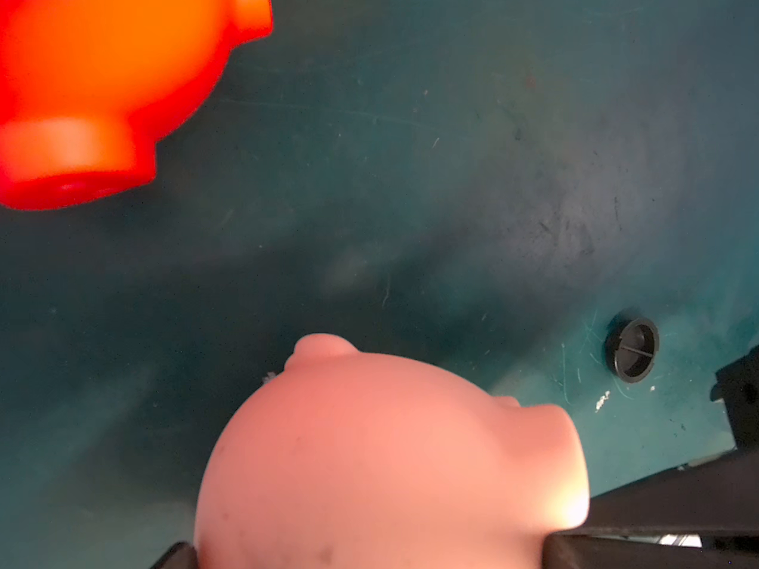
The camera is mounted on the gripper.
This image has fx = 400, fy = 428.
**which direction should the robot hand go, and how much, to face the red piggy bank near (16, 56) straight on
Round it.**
0.05 metres left and 0.09 metres up, roughly.

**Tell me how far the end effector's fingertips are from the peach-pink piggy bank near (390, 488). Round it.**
I'd put it at 0.02 metres.

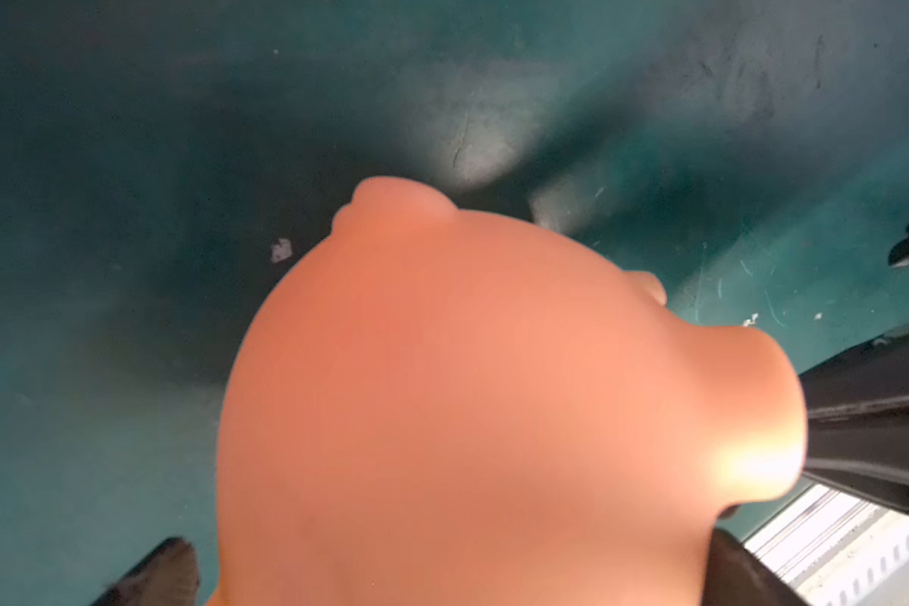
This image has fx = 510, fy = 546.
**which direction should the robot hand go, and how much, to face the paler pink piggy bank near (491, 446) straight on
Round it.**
0.01 metres right and 0.02 metres up, roughly.

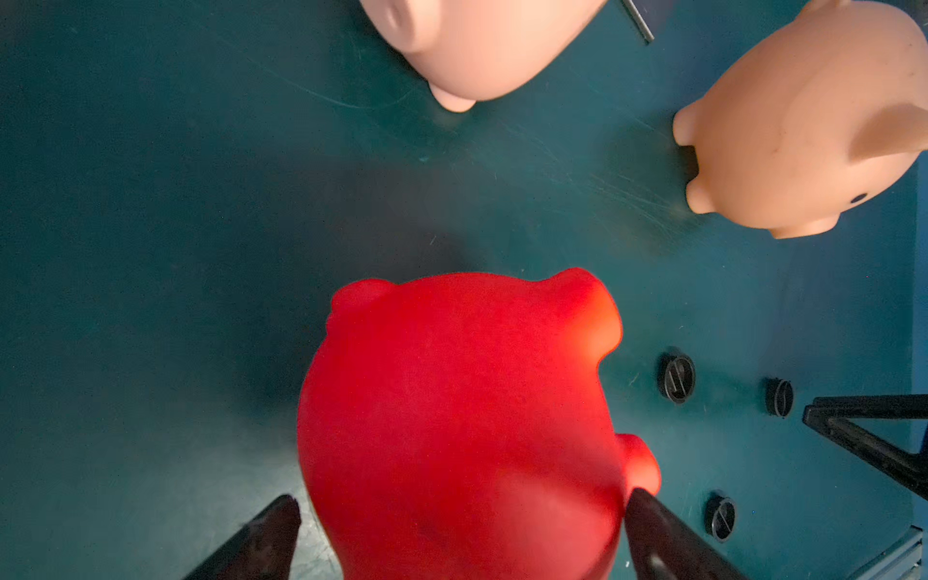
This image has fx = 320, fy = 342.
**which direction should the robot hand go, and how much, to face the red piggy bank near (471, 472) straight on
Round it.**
0.00 metres right and 0.02 metres up, roughly.

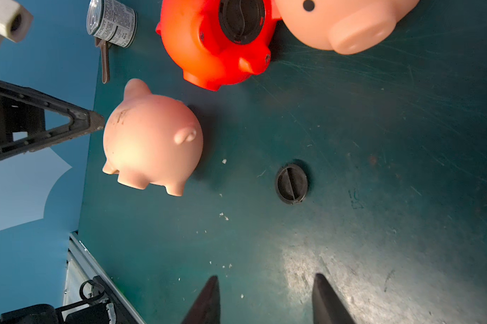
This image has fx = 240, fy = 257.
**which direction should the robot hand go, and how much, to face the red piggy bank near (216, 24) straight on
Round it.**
0.04 metres left and 0.09 metres up, roughly.

